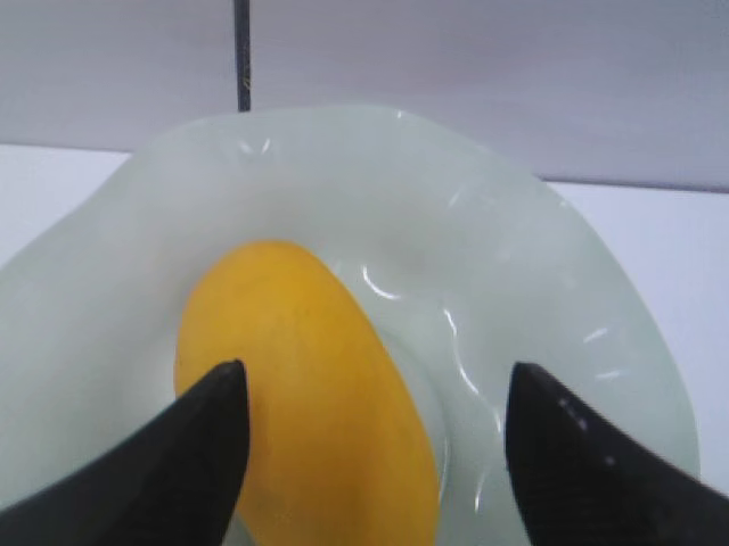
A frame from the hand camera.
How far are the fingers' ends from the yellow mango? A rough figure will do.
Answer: 4 centimeters
